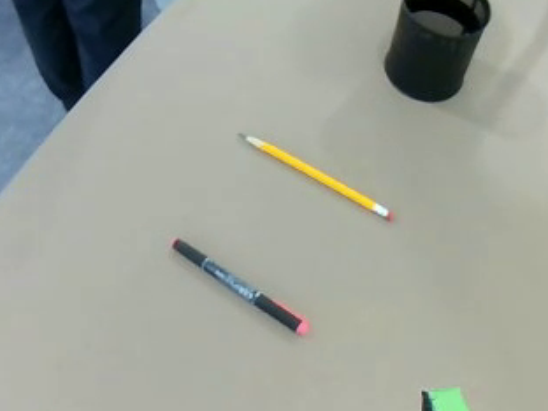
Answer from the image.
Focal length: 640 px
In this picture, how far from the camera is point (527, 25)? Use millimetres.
664
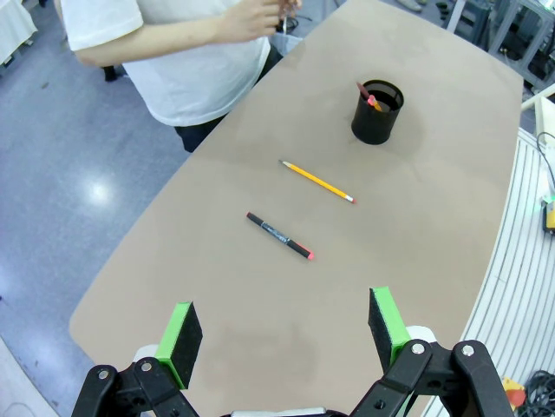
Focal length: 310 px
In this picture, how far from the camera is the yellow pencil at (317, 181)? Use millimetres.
562
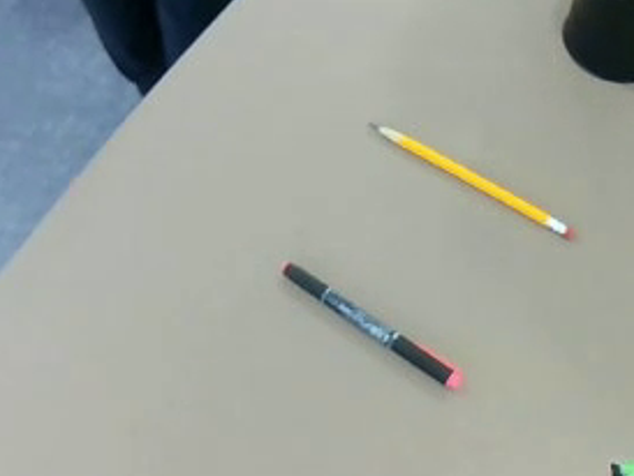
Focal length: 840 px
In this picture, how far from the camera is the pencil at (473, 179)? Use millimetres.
559
